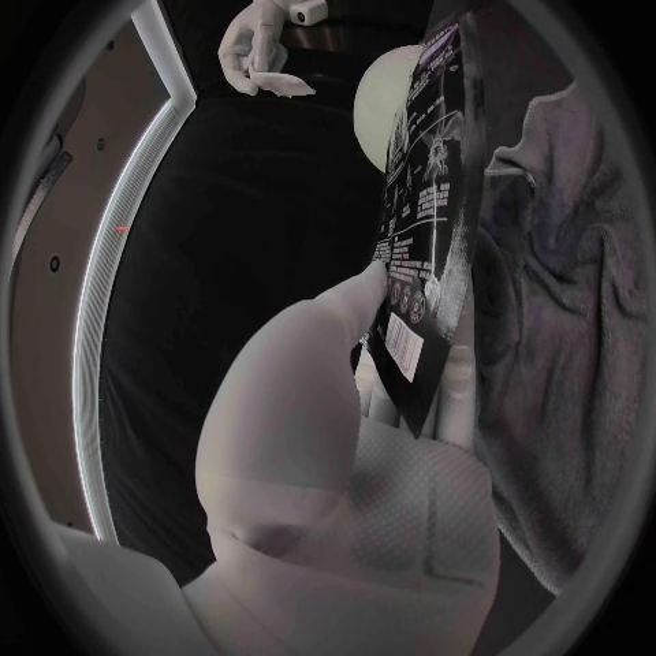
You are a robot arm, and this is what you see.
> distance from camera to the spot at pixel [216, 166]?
The distance between the lens and the spot at pixel [216, 166] is 31.7 inches.
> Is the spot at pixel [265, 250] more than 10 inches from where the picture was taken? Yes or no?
Yes.
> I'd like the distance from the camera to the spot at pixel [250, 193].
In this image, the depth of the spot at pixel [250, 193] is roughly 31.0 inches.
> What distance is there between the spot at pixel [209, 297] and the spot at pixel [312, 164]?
As the crow flies, the spot at pixel [209, 297] to the spot at pixel [312, 164] is 28.4 inches.
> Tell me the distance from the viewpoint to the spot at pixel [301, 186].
From the viewpoint of this photo, the spot at pixel [301, 186] is 30.9 inches away.
